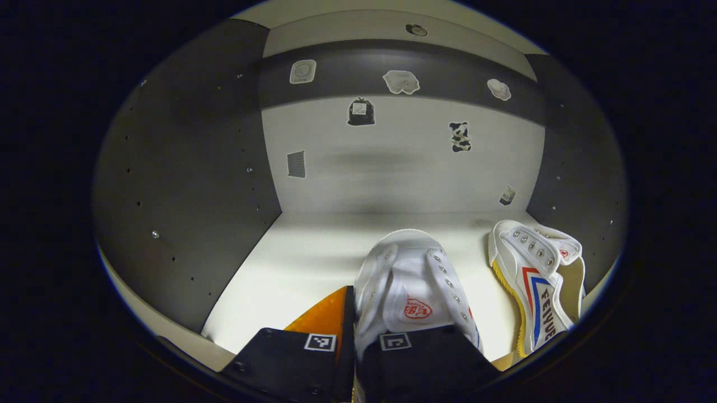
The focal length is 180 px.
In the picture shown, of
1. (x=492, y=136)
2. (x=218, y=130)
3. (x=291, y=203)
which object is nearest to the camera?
(x=218, y=130)

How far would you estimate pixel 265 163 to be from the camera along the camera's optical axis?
0.828 feet

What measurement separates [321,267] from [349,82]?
270 mm

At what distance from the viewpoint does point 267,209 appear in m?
0.263

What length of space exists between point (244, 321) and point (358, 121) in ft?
1.001

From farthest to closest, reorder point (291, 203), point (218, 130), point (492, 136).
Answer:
point (291, 203), point (492, 136), point (218, 130)

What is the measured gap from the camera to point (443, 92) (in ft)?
0.586

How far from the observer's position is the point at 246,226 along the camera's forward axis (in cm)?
20.6

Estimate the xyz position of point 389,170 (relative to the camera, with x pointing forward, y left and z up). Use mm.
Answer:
(261, -47, 58)

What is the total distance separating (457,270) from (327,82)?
317 millimetres

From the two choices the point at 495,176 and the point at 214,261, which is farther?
the point at 495,176

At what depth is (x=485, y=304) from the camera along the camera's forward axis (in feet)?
0.397

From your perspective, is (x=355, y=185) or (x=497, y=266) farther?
(x=355, y=185)

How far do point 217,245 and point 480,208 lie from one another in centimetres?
41.3

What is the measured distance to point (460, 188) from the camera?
26.8 centimetres

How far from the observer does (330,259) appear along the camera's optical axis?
0.210 metres

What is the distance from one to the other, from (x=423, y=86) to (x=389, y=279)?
25.7 cm

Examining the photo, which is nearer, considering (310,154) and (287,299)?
(287,299)

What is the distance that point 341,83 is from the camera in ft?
0.610

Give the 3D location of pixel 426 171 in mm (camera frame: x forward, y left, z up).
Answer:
(257, -105, 58)

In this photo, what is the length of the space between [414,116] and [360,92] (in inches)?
3.20

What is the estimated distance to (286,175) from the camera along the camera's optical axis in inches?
10.82

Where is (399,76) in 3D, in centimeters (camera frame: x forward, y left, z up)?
(17.3, -5.4, 19.1)
